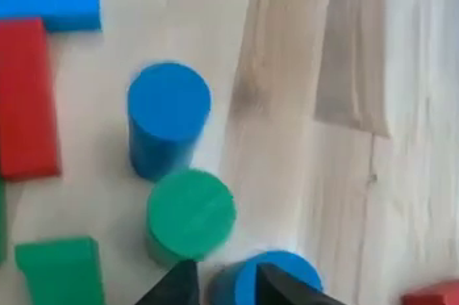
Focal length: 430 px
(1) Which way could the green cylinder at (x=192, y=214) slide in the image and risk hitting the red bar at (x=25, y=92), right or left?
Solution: Left
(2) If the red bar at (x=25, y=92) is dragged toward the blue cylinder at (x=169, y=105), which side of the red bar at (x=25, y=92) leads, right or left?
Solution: Right
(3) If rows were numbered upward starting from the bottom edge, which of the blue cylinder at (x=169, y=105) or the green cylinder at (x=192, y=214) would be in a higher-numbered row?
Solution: The blue cylinder
